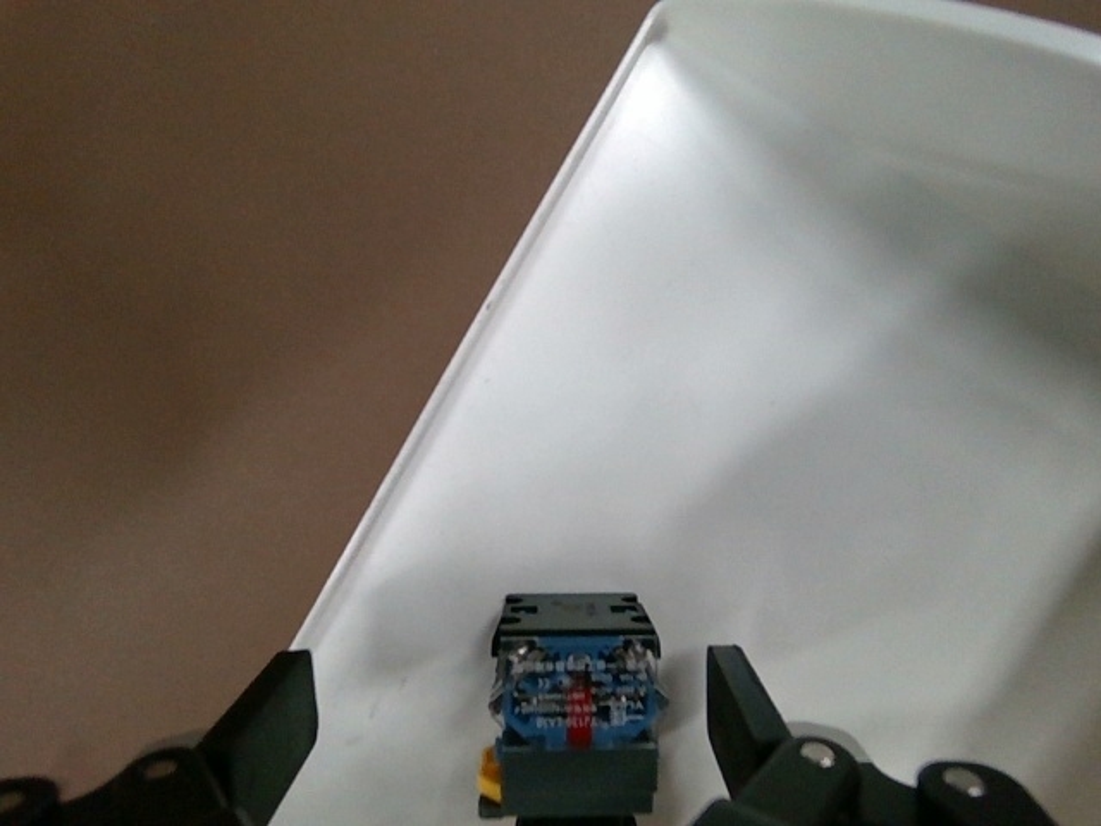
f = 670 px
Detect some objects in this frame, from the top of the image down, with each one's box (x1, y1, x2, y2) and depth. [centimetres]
1. white plastic bin: [279, 0, 1101, 826]; 16.2 cm
2. blue electronic relay: [478, 594, 666, 817]; 13.7 cm

